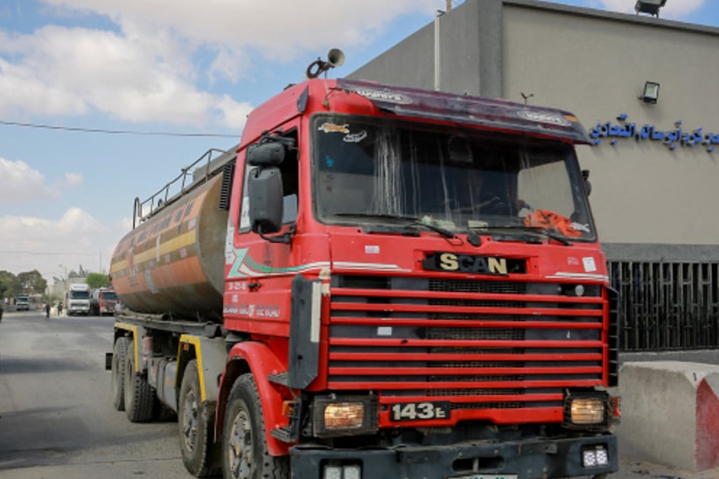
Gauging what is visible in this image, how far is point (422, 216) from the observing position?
211 inches

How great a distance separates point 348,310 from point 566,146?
237cm

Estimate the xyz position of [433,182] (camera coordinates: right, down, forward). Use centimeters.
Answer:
(50, -39, 555)

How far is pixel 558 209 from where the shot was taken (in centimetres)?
593

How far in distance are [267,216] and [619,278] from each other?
6933mm

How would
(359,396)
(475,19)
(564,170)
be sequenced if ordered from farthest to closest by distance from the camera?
(475,19)
(564,170)
(359,396)

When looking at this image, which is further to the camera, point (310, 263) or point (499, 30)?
point (499, 30)

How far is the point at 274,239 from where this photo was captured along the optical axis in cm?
541

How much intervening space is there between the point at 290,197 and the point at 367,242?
753 millimetres

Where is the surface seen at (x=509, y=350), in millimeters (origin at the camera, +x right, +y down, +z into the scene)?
(973, 719, 5296)

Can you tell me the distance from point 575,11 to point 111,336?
25.1 m

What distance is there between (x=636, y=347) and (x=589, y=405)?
5.74 m

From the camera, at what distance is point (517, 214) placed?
18.8 ft

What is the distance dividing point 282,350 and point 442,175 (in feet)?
5.28

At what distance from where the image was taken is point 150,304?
1057 centimetres

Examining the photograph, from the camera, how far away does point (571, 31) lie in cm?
1110

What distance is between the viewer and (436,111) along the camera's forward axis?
18.2 feet

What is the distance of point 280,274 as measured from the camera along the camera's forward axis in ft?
17.9

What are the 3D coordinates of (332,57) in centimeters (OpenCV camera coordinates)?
(-22, -149, 674)

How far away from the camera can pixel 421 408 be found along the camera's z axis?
503 cm

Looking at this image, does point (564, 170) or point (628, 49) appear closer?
point (564, 170)

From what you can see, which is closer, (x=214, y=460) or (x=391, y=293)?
(x=391, y=293)

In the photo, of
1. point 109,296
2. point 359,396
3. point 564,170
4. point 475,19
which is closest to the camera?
point 359,396
